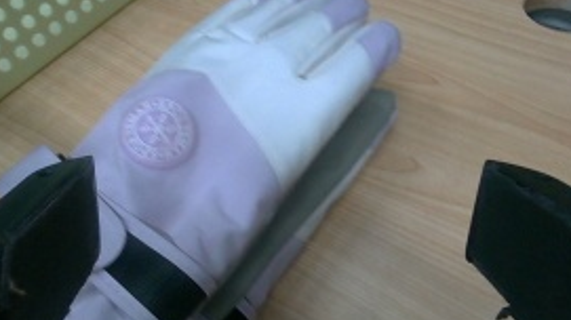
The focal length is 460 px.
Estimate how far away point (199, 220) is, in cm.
16.0
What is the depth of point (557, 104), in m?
0.251
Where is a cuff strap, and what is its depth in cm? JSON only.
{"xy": [154, 283], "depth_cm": 14.4}
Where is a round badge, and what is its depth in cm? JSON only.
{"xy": [154, 131], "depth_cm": 17.5}
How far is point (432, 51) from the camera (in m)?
0.289
